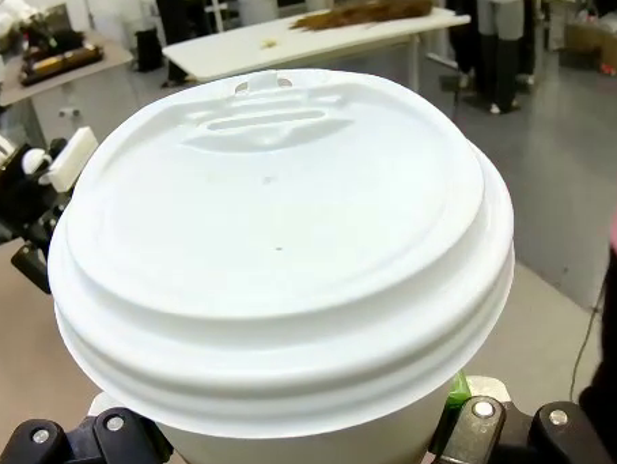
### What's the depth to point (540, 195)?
230.1 centimetres

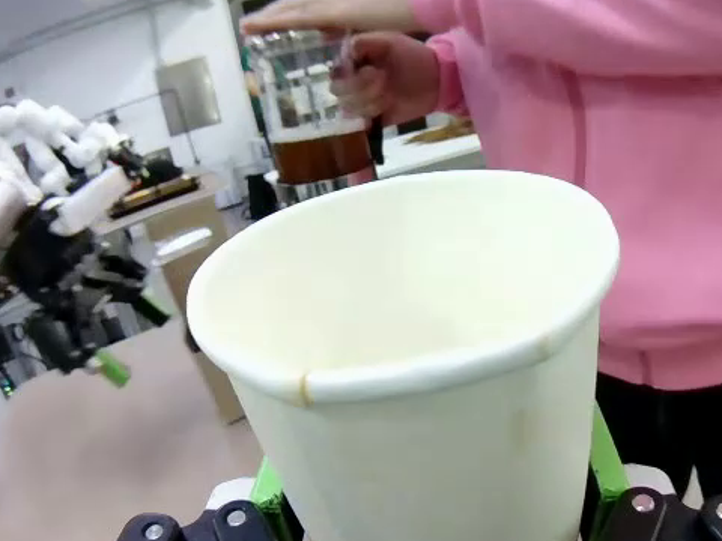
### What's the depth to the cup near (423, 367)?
6.4 centimetres

